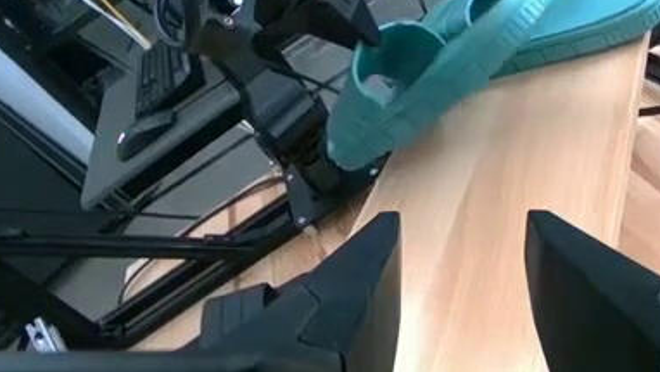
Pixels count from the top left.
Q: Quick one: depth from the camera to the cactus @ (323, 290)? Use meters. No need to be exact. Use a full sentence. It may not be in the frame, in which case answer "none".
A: none
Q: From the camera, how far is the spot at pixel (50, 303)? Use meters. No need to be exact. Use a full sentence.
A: Judging by eye, the spot at pixel (50, 303) is 0.73 m from the camera.
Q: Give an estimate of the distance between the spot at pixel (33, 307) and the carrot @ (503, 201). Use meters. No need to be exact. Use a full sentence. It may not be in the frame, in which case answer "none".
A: none
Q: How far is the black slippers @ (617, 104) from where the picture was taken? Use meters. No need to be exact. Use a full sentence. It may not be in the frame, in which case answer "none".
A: none
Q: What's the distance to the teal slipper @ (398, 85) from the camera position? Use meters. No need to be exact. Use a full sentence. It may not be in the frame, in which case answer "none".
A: The camera sees the teal slipper @ (398, 85) at a depth of 0.45 m.
